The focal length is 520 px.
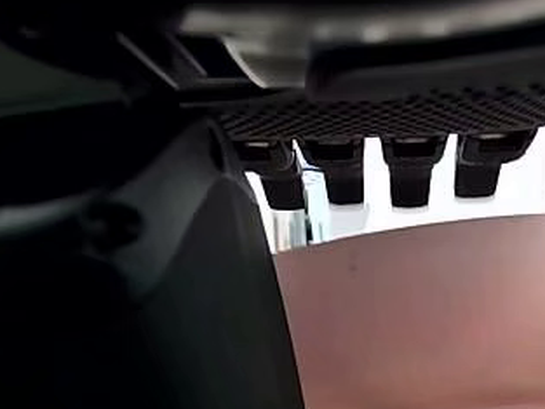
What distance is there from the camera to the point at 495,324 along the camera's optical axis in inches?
3.85

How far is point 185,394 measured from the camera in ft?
0.18

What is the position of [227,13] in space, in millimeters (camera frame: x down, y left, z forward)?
(-17, 4, 52)

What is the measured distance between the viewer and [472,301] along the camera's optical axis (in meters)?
0.10

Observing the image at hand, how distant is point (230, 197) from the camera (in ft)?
0.22

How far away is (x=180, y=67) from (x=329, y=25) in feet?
0.06

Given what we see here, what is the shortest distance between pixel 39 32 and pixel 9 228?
19 mm

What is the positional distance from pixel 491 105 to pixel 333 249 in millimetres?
46

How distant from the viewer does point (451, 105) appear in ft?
0.22

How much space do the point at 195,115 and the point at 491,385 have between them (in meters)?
0.08

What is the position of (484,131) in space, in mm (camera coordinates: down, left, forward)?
(-12, -33, 82)

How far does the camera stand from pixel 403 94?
0.210ft

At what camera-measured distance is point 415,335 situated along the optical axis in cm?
10.1

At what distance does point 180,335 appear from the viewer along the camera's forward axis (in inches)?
2.17

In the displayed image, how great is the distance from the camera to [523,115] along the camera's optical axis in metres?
0.07

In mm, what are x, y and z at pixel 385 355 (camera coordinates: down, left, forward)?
(31, -23, 103)

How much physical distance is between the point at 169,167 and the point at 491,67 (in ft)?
0.12
